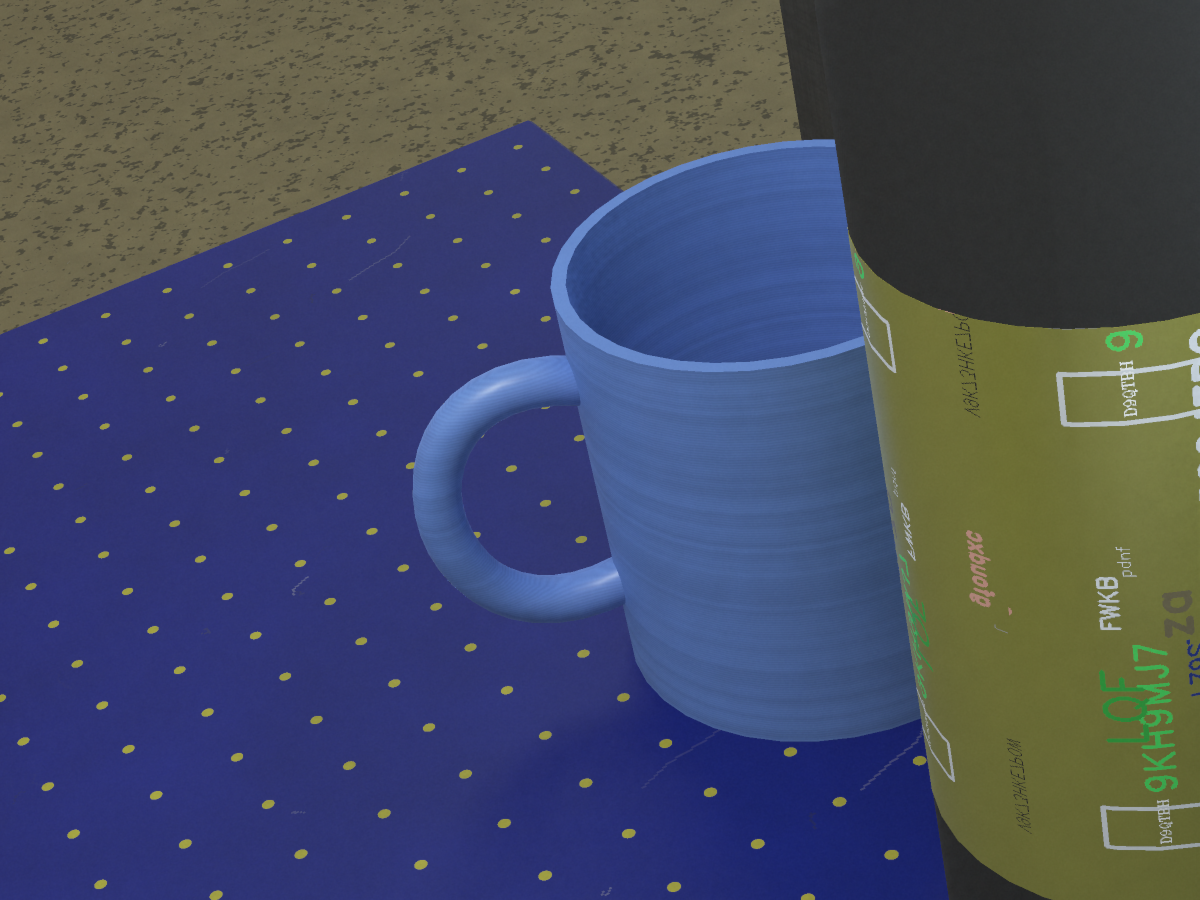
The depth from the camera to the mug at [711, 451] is 477 millimeters.
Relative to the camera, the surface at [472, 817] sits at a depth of 513 millimeters.
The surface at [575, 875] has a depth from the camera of 494 millimeters.
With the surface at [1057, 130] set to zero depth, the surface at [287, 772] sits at 208 millimeters.
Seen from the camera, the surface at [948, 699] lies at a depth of 404 millimeters.
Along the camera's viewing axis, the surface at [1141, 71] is 322 millimeters out.
